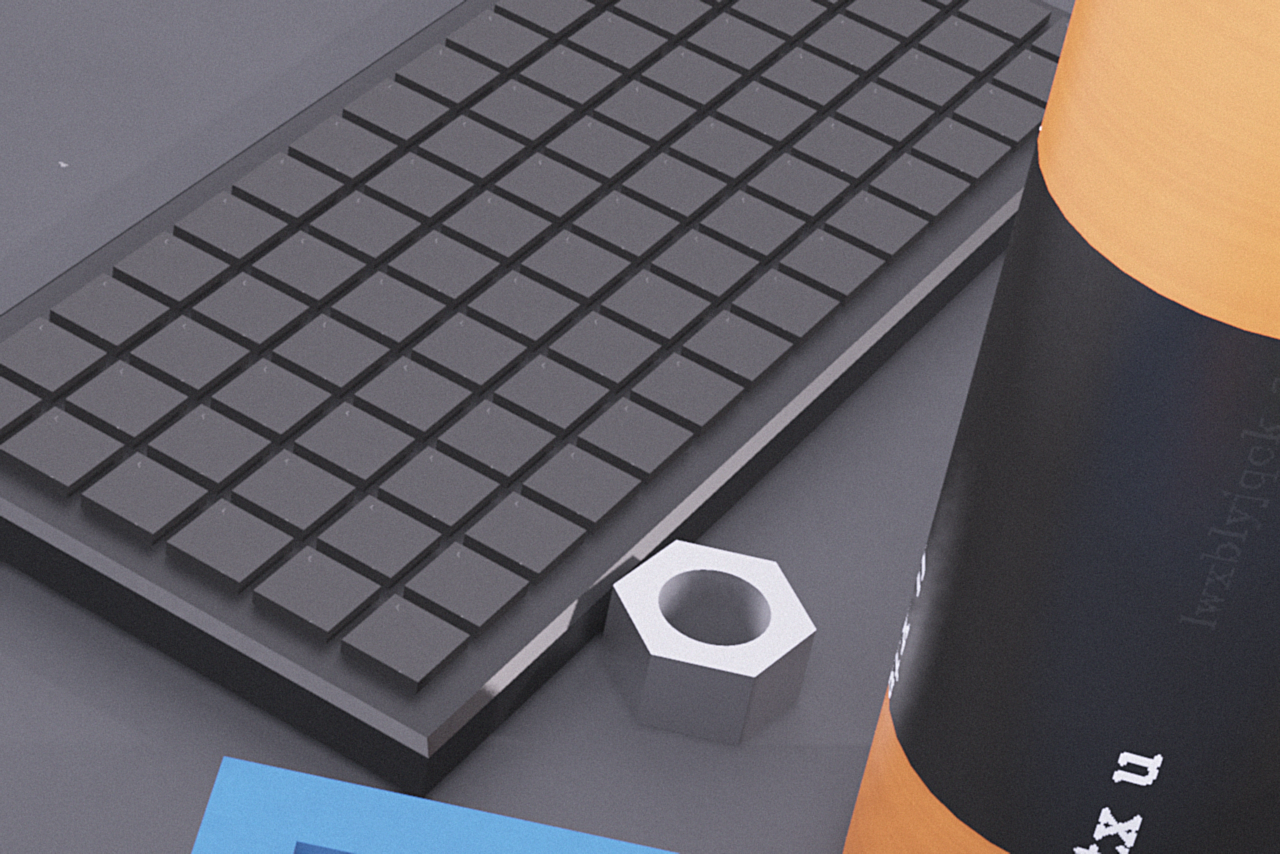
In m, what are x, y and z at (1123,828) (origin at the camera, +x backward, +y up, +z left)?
(-0.577, -0.063, -0.075)

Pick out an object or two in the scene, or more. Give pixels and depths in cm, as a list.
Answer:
- nut [699,672]: 64.7 cm

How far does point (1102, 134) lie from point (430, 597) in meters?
0.18

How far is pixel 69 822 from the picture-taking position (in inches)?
24.24

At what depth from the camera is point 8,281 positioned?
72.8 centimetres

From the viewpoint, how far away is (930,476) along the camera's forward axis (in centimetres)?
72.6

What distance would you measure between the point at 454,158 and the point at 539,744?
0.509 feet

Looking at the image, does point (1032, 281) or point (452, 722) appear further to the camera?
point (452, 722)

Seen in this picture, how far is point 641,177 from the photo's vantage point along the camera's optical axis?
76.1 cm

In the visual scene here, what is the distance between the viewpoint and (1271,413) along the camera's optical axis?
0.53m

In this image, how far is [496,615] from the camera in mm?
650

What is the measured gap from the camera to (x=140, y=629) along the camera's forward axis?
64.9cm

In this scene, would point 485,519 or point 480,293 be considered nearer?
point 485,519

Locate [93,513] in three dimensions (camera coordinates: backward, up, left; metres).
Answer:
(-0.656, -0.015, 0.097)

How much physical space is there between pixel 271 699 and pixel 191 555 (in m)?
0.03

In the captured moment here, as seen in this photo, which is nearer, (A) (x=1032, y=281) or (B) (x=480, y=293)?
(A) (x=1032, y=281)

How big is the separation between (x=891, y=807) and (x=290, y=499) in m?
0.13

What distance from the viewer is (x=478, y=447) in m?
0.68
